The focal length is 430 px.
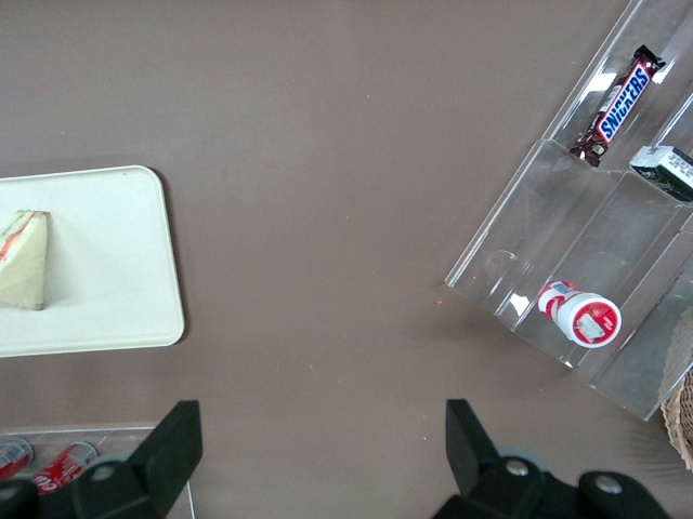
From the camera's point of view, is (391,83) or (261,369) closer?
(391,83)

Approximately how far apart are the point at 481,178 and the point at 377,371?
1.000 feet

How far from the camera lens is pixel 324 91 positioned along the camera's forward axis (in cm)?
55.8

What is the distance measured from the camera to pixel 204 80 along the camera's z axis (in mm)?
565

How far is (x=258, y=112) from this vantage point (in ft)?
1.859

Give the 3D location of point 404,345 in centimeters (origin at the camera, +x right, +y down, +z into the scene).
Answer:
(7.3, 12.7, 61.1)

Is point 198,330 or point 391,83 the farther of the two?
point 198,330

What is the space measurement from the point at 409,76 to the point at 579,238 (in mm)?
305

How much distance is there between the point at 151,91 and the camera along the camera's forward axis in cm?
57.3

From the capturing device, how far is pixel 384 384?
623 mm

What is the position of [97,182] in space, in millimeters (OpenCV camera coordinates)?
(-352, -103, 596)

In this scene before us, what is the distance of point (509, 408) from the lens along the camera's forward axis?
0.616 metres

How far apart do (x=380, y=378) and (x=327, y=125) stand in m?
0.362

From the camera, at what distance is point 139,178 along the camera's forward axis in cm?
58.9

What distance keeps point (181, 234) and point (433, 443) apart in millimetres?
475

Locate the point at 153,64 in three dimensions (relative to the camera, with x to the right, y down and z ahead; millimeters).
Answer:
(-262, -252, 567)

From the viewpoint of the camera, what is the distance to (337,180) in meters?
0.576

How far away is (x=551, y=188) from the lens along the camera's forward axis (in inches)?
21.89

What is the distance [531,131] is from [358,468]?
53.6cm

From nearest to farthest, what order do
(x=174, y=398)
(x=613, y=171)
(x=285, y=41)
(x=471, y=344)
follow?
(x=613, y=171) < (x=285, y=41) < (x=471, y=344) < (x=174, y=398)

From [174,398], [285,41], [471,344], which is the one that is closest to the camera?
[285,41]

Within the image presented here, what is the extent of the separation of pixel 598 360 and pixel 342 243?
369 mm

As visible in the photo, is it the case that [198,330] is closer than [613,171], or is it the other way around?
[613,171]
